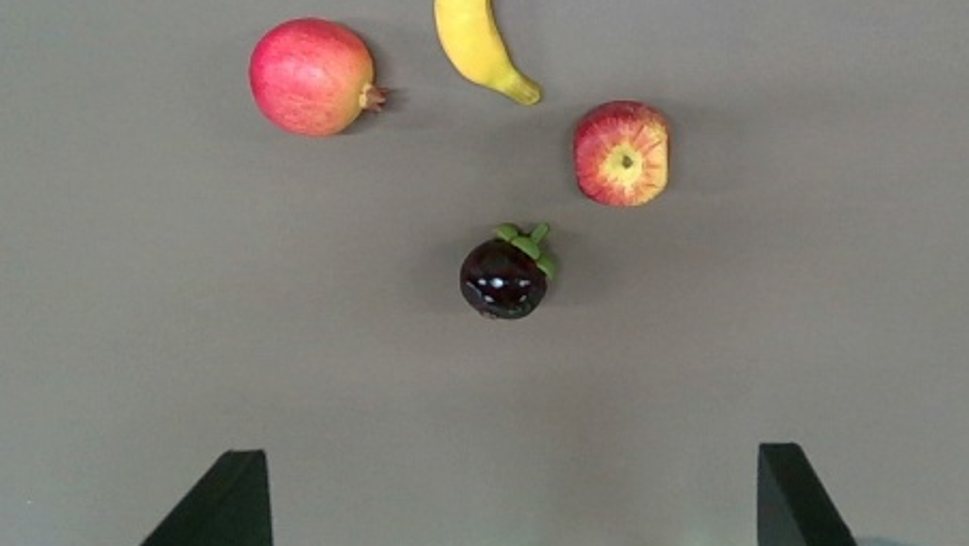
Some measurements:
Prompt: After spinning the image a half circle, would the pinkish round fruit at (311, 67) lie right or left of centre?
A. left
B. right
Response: B. right

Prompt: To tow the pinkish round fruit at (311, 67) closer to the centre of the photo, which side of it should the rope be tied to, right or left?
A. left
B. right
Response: B. right

